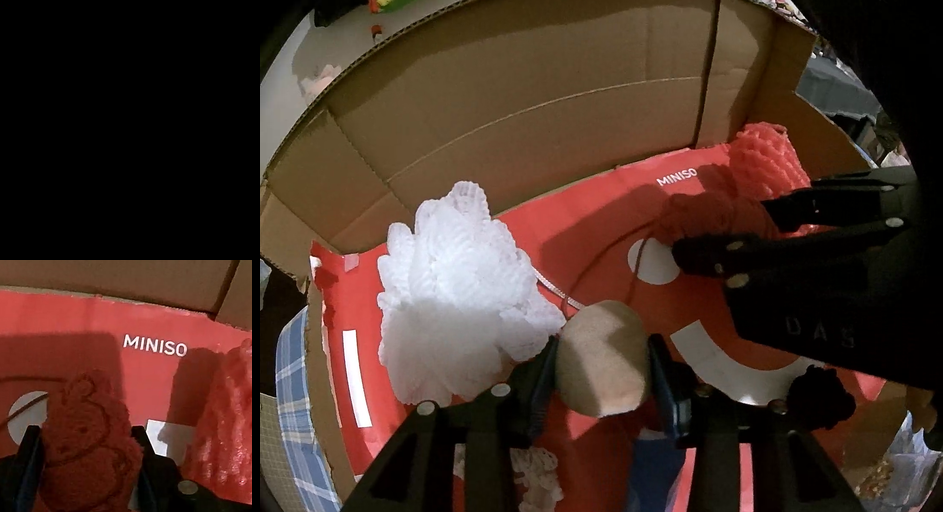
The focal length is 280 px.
In terms of distance to the camera, between pixel (x=66, y=403) and the red MINISO bag at (x=152, y=348) the larger belongs to the red MINISO bag at (x=152, y=348).
Seen from the camera, the red crocheted toy at (x=89, y=463) lies at a depth of 9.0 centimetres.
From the lens, pixel (x=223, y=440) is about 9.6 centimetres away.
In this photo, of pixel (x=97, y=509) and pixel (x=210, y=318), the more distant one is pixel (x=210, y=318).
